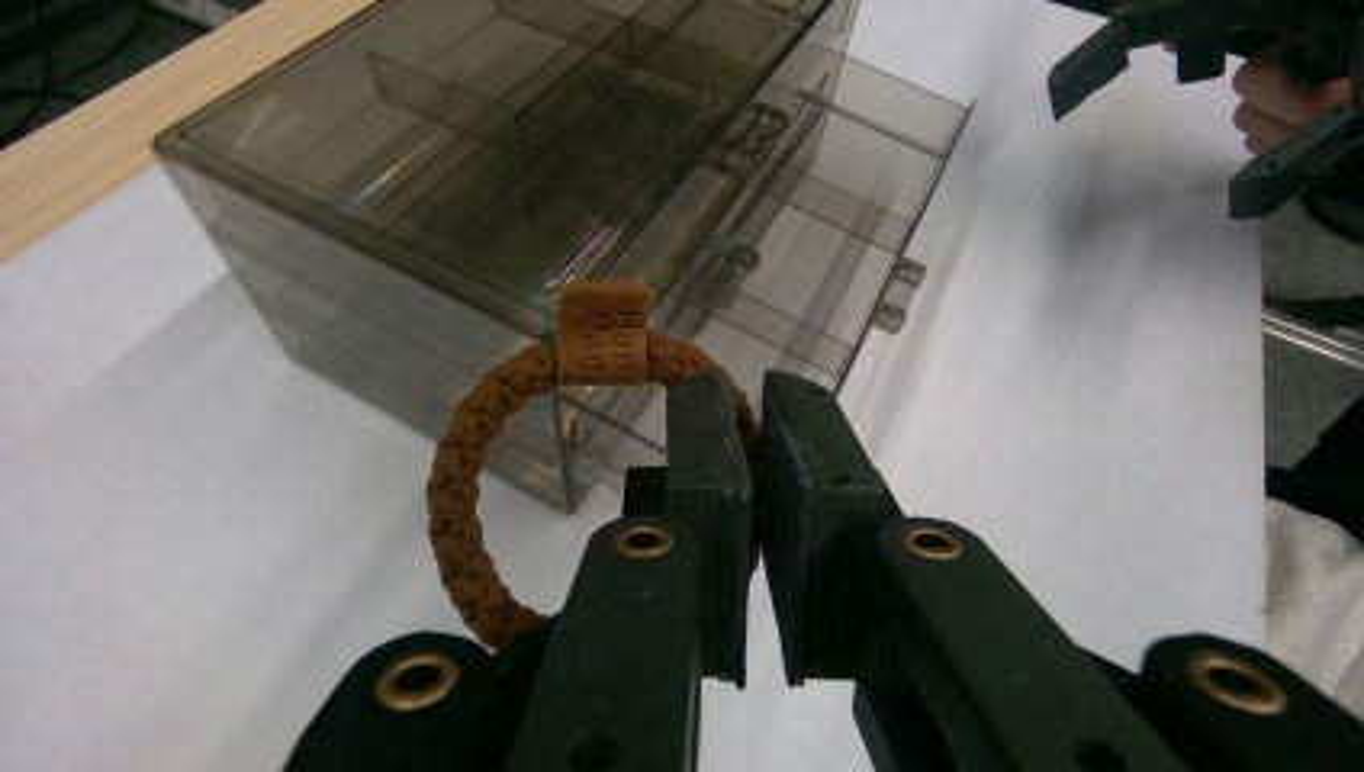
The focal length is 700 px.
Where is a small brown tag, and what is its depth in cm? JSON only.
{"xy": [603, 313], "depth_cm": 10.1}
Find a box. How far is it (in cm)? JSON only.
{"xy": [484, 152], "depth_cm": 24.4}
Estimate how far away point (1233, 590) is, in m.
0.258
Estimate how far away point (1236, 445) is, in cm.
29.3
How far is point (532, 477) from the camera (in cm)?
23.9
